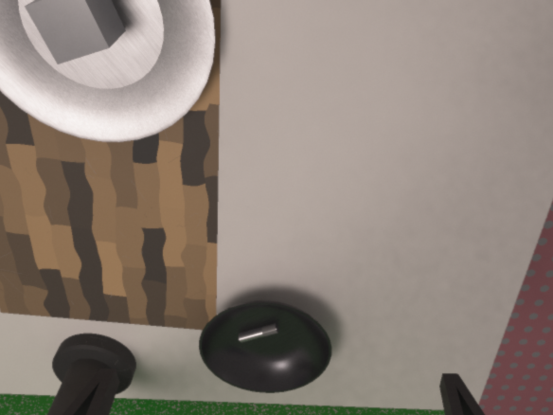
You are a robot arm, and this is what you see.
Q: What direction, left or right, puts the gripper in line with the cube? Tell me briefly.
A: Horizontally, the cube is offset from the gripper to the left.
Q: Operator question: is the plate near (102, 81) to the gripper's left in this view?
A: Yes
Q: The spot at pixel (508, 84), left of the hand or right of it? Tell me briefly.
A: In this image, the spot at pixel (508, 84) sits on the gripper's right.
Q: What is the separation between the fingertips and the spot at pixel (46, 197)? Tell me briefly.
A: Measured from the fingertips, the spot at pixel (46, 197) is 435mm away.
Q: Tool tip moves 730mm along its heading. Still short of the plate near (102, 81) afterwards?
A: No
Q: Distance between end-effector fingertips and the spot at pixel (391, 10)? Tell me briefly.
A: Right now, the spot at pixel (391, 10) is 335mm from the gripper tips.
Q: Estimate depth: the spot at pixel (508, 84). Tell me briefly.
A: The range from the camera to the spot at pixel (508, 84) is 427mm.
